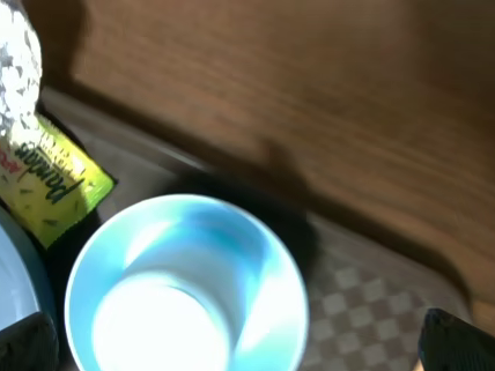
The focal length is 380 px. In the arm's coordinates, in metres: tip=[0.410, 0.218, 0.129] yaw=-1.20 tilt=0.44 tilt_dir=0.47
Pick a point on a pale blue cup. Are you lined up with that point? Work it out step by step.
Pale blue cup: pixel (187, 299)
Where the gripper would land: (236, 286)
Offset right in the image ≈ -0.018 m
Offset up in the image ≈ -0.002 m
Image right, in the arm's axes = (cos(yaw), sin(yaw)) = (cos(-1.20), sin(-1.20)) = (0.362, -0.932)
Image up, in the arm's axes = (-sin(yaw), cos(yaw)) = (0.932, 0.362)
Move = offset right · image right + offset up · image up = -0.018 · (0.362, -0.932) + (-0.002) · (0.932, 0.362) = (-0.008, 0.016) m
Goal = tip + move = (0.410, 0.218) + (-0.008, 0.016) = (0.402, 0.234) m
Distance to move = √((-0.008)² + 0.016²) = 0.018 m
Lined up (within 0.02 m)? 0.018 < 0.02, so yes
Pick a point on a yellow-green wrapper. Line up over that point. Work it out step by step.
Yellow-green wrapper: pixel (49, 180)
Where the gripper would land: (236, 286)
Offset right in the image ≈ -0.115 m
Offset up in the image ≈ 0.050 m
Image right, in the arm's axes = (cos(yaw), sin(yaw)) = (cos(-1.20), sin(-1.20)) = (0.362, -0.932)
Image up, in the arm's axes = (-sin(yaw), cos(yaw)) = (0.932, 0.362)
Move = offset right · image right + offset up · image up = -0.115 · (0.362, -0.932) + 0.050 · (0.932, 0.362) = (0.005, 0.125) m
Goal = tip + move = (0.410, 0.218) + (0.005, 0.125) = (0.415, 0.343) m
Distance to move = √(0.005² + 0.125²) = 0.125 m
Lined up already (within 0.02 m)? 0.125 ≥ 0.02, so no
